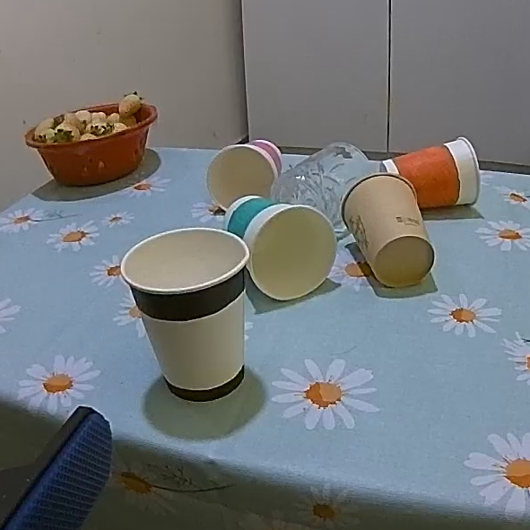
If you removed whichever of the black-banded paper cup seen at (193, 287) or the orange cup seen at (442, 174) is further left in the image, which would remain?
the orange cup
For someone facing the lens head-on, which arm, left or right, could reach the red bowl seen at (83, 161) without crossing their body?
right
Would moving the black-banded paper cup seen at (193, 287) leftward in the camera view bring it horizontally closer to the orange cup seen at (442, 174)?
no
